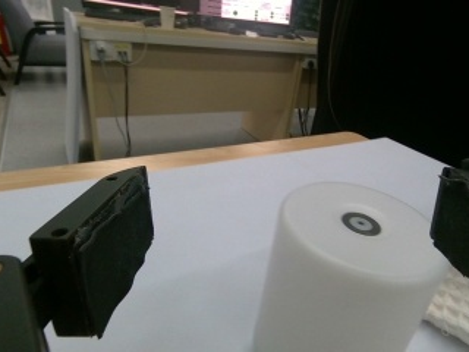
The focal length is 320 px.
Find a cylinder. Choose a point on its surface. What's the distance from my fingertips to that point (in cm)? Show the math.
Where the fingertips would meet: at (286, 197), depth ≈ 11.4 cm
Cylinder: at (345, 270), depth ≈ 14.4 cm
Ahead = object depth - fingertip depth = 14.4 - 11.4 = 3.0 cm
Right of the fingertips ≈ 2.9 cm
Down from the fingertips ≈ 3.5 cm
Distance = sqrt(ahead^2 + right^2 + down^2) = sqrt(3.0^2 + 2.9^2 + 3.5^2) = 5.4 cm
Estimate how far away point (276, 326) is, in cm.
18.5
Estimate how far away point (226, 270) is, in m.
0.282
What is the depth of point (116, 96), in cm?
149.7
